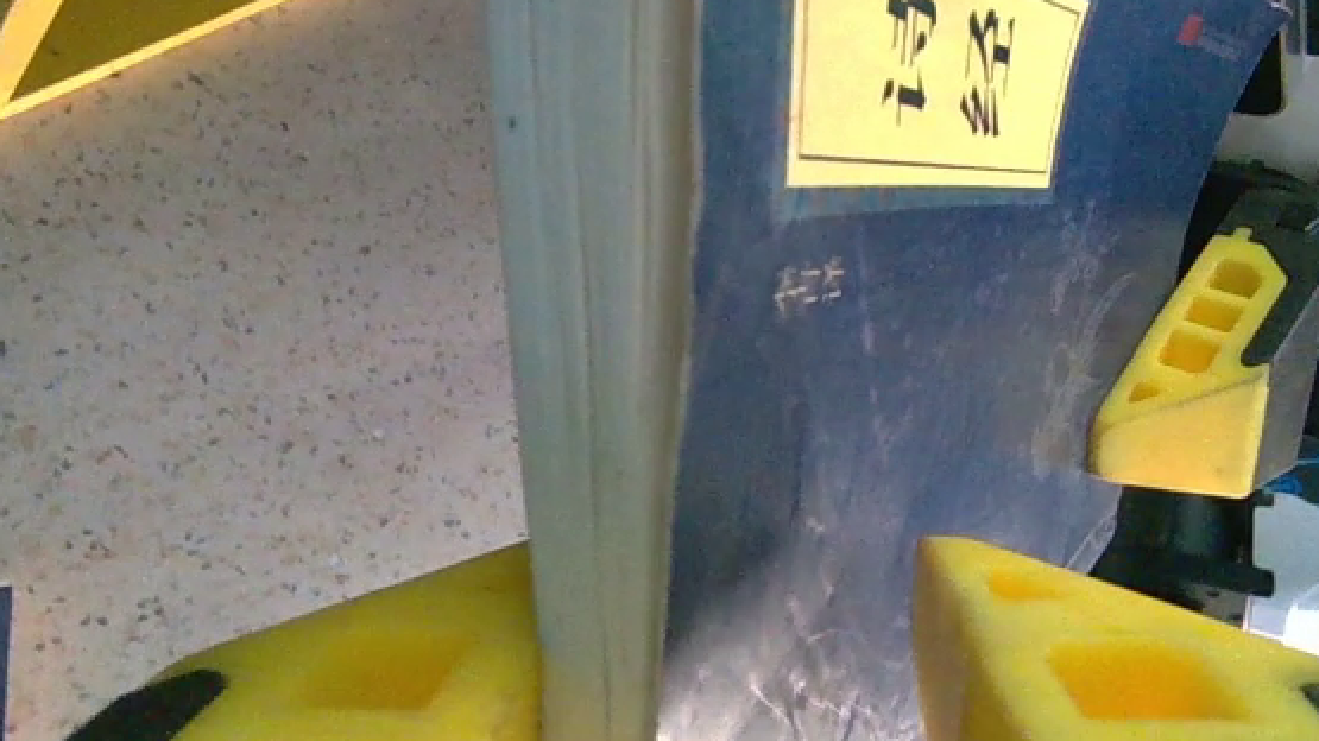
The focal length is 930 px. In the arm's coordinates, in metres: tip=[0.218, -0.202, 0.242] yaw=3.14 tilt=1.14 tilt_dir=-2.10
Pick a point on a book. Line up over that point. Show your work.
Book: pixel (859, 108)
Where the gripper would land: (758, 583)
Offset right in the image ≈ -0.008 m, after correcting for the viewing angle (in raw pixels, the point is right of the landing spot)
Offset up in the image ≈ 0.043 m
Image right, in the arm's axes = (cos(yaw), sin(yaw)) = (cos(3.14), sin(3.14)) = (-1.000, 0.002)
Image up, in the arm's axes = (-sin(yaw), cos(yaw)) = (-0.002, -1.000)
Move = offset right * image right + offset up * image up = -0.008 * (-1.000, 0.002) + 0.043 * (-0.002, -1.000) = (0.008, -0.043) m
New position = tip + move = (0.218, -0.202) + (0.008, -0.043) = (0.226, -0.245) m
Distance to move = sqrt(0.008^2 + (-0.043)^2) = 0.044 m
Already lined up (within 0.02 m)? 0.044 >= 0.02, so no
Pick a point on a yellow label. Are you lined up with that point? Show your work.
Yellow label: pixel (932, 48)
Where the gripper would land: (758, 583)
Offset right in the image ≈ 0.001 m
Offset up in the image ≈ 0.054 m
Image right, in the arm's axes = (cos(yaw), sin(yaw)) = (cos(3.14), sin(3.14)) = (-1.000, 0.002)
Image up, in the arm's axes = (-sin(yaw), cos(yaw)) = (-0.002, -1.000)
Move = offset right * image right + offset up * image up = 0.001 * (-1.000, 0.002) + 0.054 * (-0.002, -1.000) = (-0.001, -0.054) m
New position = tip + move = (0.218, -0.202) + (-0.001, -0.054) = (0.217, -0.256) m
Distance to move = sqrt((-0.001)^2 + (-0.054)^2) = 0.054 m
Lined up (within 0.02 m)? 0.054 >= 0.02, so no
